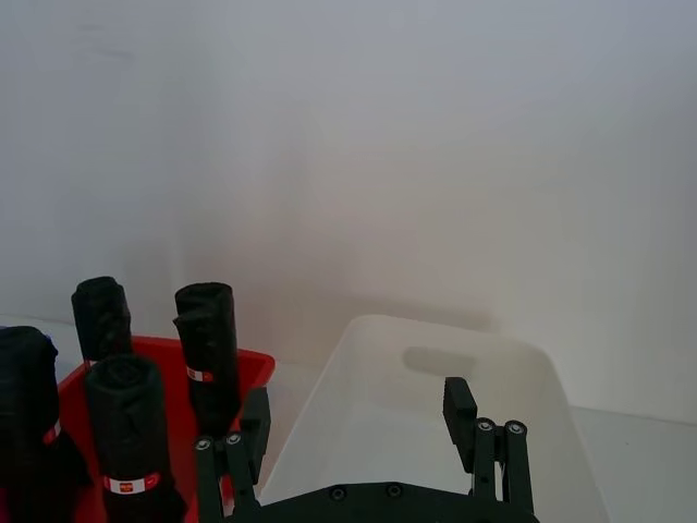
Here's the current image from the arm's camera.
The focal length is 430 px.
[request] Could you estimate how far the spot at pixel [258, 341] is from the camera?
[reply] 561 millimetres
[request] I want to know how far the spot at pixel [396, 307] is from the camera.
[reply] 512 millimetres
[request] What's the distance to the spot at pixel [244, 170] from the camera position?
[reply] 482 millimetres
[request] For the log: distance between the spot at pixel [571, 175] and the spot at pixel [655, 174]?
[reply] 77 millimetres
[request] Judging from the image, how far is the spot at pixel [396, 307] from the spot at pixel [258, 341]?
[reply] 188 millimetres
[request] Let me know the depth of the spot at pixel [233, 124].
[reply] 465 millimetres
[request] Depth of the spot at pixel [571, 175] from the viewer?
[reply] 428 millimetres
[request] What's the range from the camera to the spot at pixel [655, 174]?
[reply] 415 millimetres
